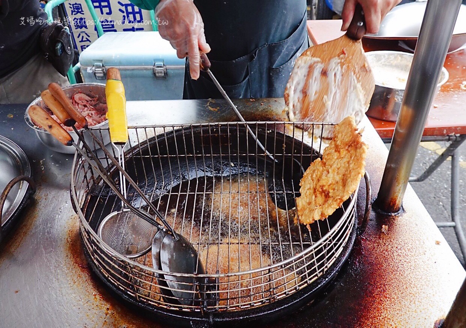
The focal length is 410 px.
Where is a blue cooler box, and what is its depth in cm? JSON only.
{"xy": [136, 64], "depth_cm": 155.0}
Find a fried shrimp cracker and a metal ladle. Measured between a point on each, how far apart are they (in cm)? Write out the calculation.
Fried shrimp cracker: pixel (332, 175), depth ≈ 73.4 cm
Metal ladle: pixel (170, 235), depth ≈ 69.4 cm
Offset across the image ≈ 30.2 cm
Depth offset = 73.4 − 69.4 = 4.0 cm
Distance = √(offset across the image² + depth offset²) = √(30.2² + 4.0²) = 30.5 cm
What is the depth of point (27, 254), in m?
0.74
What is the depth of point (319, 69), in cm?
85.6
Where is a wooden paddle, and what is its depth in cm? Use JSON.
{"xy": [331, 79], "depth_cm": 84.3}
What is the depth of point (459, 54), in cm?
138.7
